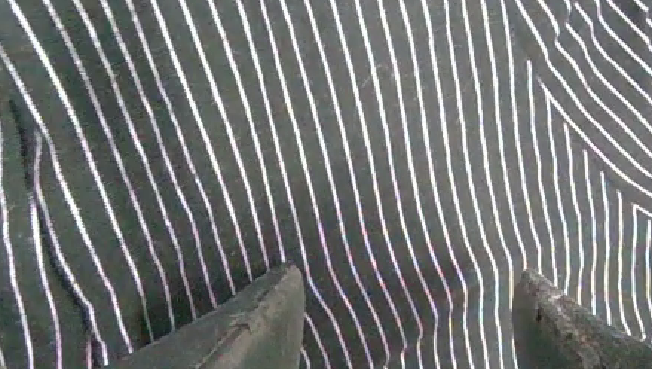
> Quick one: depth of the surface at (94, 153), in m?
Approx. 0.131 m.
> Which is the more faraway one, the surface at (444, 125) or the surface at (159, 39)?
The surface at (444, 125).
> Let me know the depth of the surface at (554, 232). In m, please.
Approx. 0.171 m.
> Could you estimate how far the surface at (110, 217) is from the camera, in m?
Approx. 0.135 m.
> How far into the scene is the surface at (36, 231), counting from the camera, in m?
Approx. 0.132 m.
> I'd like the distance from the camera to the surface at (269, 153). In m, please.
Approx. 0.142 m.
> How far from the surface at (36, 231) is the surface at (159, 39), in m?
Approx. 0.044 m.
